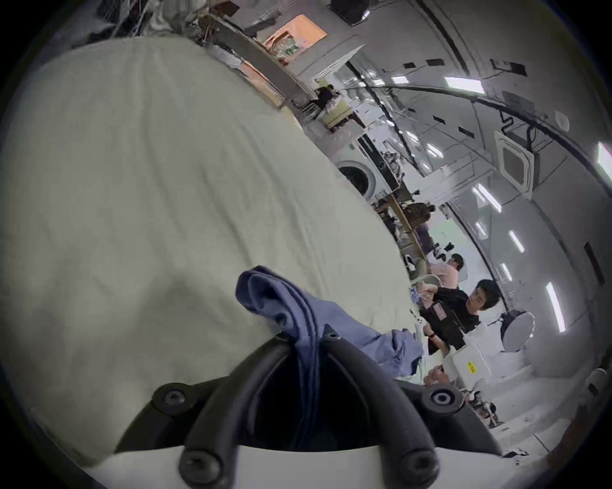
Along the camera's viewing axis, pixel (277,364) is 0.072 m out.
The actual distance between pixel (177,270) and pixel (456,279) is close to 2.525 m.
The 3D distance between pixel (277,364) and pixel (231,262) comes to 0.152 m.
